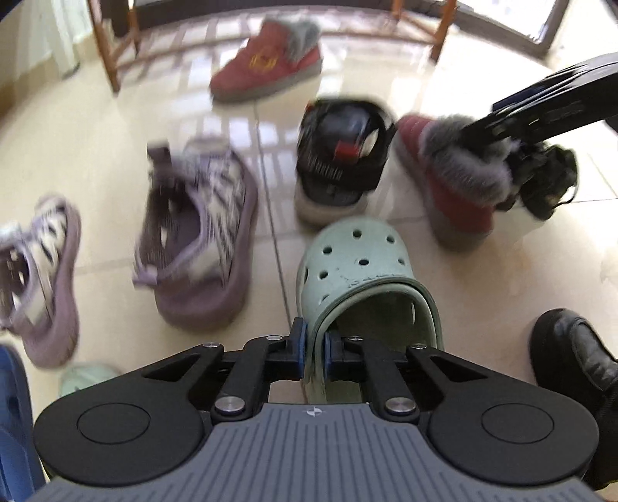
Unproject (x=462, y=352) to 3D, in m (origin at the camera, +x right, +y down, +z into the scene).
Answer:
(0.128, 0.088, 0.224)

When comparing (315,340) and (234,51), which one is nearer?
(315,340)

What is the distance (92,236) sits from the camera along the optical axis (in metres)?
0.239

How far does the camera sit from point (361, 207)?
0.266 m

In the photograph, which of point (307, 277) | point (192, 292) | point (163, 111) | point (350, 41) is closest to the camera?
point (307, 277)

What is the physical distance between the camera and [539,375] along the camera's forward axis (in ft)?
0.680

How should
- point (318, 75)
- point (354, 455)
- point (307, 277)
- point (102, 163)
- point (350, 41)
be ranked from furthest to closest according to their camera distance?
point (350, 41)
point (318, 75)
point (102, 163)
point (307, 277)
point (354, 455)

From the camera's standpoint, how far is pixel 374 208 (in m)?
0.290

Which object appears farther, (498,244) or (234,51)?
(234,51)

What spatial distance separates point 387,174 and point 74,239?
36.1cm

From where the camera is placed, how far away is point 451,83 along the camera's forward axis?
501mm

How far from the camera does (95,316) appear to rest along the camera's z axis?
0.659ft

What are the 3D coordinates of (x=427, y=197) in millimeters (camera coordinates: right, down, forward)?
(117, -60, 290)

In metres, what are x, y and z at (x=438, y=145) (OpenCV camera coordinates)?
(0.108, -0.097, 0.231)

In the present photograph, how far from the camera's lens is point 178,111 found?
349mm

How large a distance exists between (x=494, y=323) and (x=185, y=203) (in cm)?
29.7

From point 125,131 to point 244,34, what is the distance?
270 millimetres

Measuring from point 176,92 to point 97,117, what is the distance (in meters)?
0.150

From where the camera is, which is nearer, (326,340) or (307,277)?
(326,340)

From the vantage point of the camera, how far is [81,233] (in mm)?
238

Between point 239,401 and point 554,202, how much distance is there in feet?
1.349

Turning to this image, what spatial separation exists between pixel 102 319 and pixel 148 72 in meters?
0.496

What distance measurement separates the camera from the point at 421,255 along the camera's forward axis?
270mm
